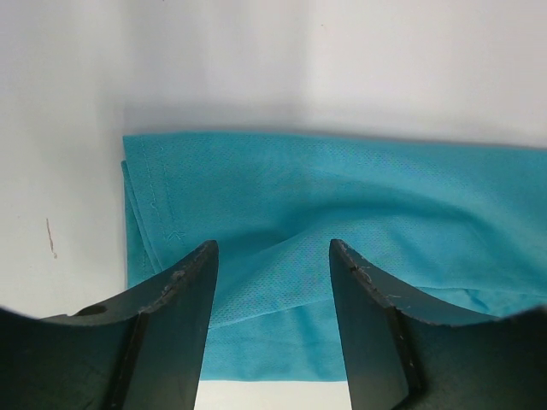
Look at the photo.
Along the camera's viewing axis, pixel <391, 205> is 228 mm out.
Pixel <96, 339> has a depth from the camera of 50 mm.
The distance from pixel <69, 180> to pixel <391, 205> is 200 mm.
Pixel <244, 167> appears at a camera distance of 202 mm.
The distance from the camera to pixel <255, 90> is 191 mm.
From the look of it, pixel <69, 180> is 187 mm from the camera.
Measured in 3D, the distance from pixel <96, 339> to pixel <448, 278> is 250 mm.
The estimated depth of pixel <448, 278> from the camera is 244 mm.
